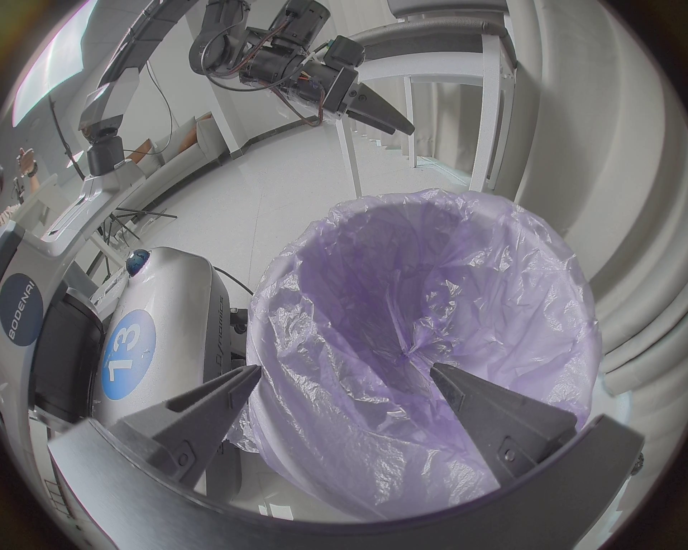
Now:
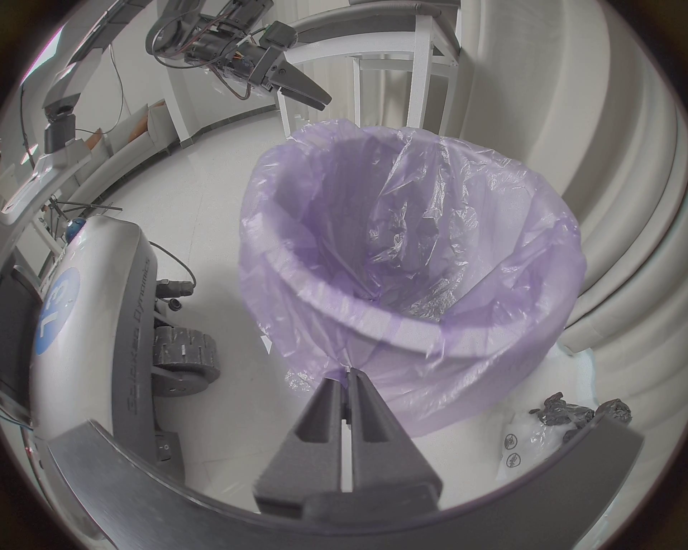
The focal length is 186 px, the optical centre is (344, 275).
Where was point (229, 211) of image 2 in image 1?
[286, 229]
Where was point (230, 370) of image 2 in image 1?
hidden
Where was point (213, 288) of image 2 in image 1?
hidden
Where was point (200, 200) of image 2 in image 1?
[255, 215]
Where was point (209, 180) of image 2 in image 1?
[262, 194]
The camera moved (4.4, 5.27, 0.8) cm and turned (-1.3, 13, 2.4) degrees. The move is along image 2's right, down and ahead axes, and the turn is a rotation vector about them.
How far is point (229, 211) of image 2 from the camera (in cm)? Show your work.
In image 1: (286, 229)
Lens distortion: too large to triangulate
Depth ≈ 51.7 cm
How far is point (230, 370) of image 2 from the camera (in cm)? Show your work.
In image 1: hidden, so can't triangulate
Depth ≈ 25.3 cm
